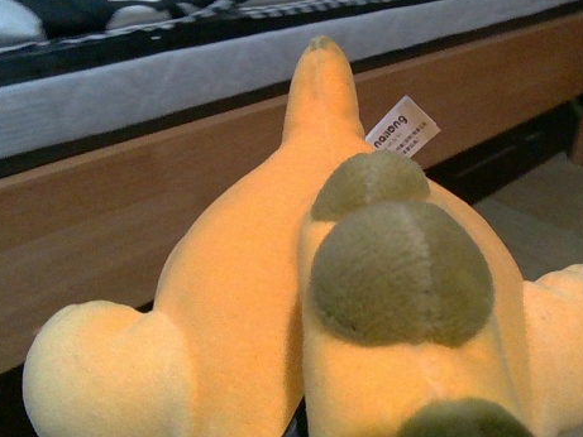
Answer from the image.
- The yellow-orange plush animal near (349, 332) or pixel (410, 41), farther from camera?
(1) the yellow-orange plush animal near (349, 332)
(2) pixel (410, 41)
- (2) pixel (410, 41)
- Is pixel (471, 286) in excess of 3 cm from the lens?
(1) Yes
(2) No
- (1) Yes
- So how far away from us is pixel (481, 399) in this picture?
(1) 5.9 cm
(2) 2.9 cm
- (1) 5.9 cm
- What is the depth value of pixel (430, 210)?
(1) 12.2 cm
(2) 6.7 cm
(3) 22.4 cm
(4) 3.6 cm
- (2) 6.7 cm
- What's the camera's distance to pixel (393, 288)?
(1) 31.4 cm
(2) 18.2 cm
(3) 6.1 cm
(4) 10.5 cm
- (3) 6.1 cm
